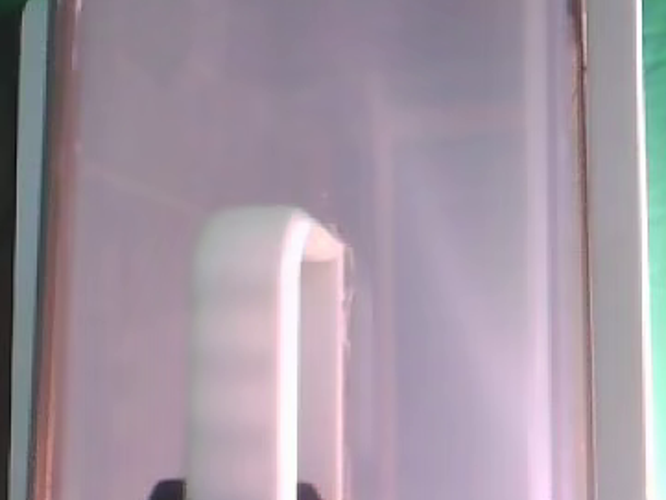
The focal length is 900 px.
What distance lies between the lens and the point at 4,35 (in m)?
0.291

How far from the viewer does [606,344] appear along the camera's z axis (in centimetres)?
25.0

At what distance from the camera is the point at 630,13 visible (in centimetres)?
25.6

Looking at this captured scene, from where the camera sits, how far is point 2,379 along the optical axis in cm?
27.6

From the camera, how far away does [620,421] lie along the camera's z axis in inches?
9.72

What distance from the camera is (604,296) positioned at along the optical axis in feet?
0.823
